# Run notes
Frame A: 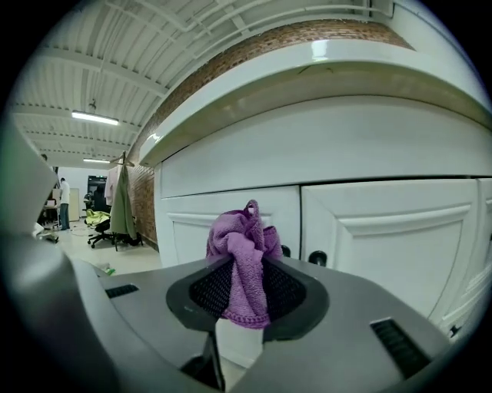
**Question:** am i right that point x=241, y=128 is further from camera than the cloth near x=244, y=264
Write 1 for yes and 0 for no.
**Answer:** 1

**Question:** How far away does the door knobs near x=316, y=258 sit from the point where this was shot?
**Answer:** 92 mm

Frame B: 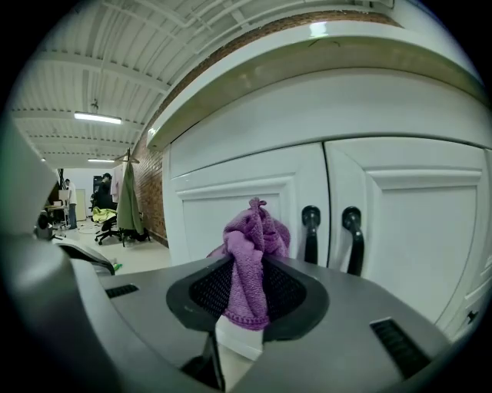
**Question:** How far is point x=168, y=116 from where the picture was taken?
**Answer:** 155 mm

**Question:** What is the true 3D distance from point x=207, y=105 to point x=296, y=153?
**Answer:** 150 mm

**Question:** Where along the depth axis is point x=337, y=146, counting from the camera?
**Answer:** 86 mm

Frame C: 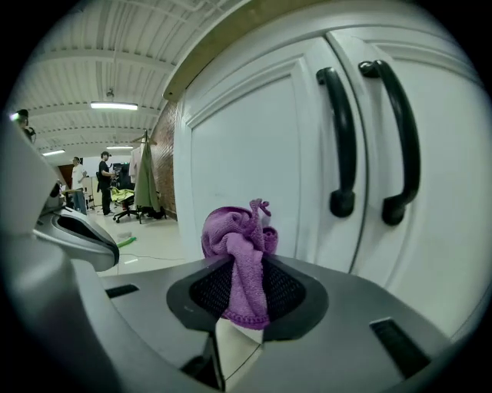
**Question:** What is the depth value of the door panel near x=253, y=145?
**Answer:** 114 mm

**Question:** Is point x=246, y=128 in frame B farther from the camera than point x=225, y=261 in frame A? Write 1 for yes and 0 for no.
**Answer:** 1

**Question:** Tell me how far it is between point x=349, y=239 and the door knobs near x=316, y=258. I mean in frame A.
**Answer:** 35 mm

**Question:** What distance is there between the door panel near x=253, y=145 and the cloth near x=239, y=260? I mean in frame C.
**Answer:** 109 mm

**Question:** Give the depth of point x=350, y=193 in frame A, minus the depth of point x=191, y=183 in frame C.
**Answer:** -119 mm

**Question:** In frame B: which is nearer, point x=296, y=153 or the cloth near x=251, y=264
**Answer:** the cloth near x=251, y=264

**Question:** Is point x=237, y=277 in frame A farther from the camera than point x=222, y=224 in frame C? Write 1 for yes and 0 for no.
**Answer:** 0

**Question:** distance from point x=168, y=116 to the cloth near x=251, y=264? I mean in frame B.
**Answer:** 249 mm

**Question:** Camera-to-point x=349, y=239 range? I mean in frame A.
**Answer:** 84 mm

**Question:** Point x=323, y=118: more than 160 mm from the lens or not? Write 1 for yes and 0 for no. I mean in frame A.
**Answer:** 0

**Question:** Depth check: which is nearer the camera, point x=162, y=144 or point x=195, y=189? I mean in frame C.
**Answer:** point x=195, y=189

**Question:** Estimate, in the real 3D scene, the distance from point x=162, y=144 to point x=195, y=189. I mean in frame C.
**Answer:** 2581 mm

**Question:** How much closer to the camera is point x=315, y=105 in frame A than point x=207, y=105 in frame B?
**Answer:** 50 mm

